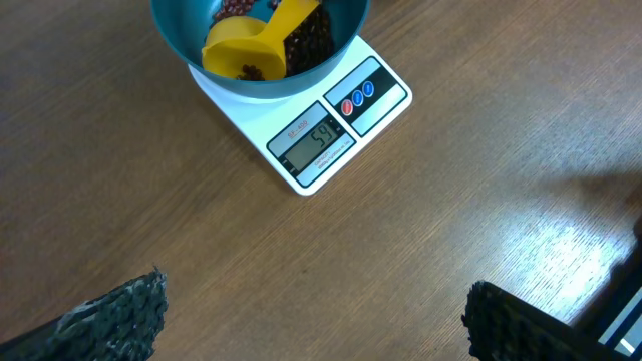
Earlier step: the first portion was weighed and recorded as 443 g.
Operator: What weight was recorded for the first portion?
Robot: The recorded weight of the first portion was 443 g.
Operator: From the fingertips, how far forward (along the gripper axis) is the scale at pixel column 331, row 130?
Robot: 9.2 inches ahead.
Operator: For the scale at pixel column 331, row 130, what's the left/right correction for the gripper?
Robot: Roughly 0.4 inches to the right for the scale at pixel column 331, row 130.
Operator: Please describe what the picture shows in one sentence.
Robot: A blue bowl holding dark and reddish bean-like items and a yellow scoop rests on a white digital scale on a brown wooden surface, with dark gripper fingers visible at the lower edges.
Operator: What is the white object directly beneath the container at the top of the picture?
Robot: A digital kitchen scale
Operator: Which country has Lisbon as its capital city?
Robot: Portugal
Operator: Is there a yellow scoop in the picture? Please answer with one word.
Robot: Yes
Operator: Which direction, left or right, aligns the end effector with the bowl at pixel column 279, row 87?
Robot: Hmm, left.
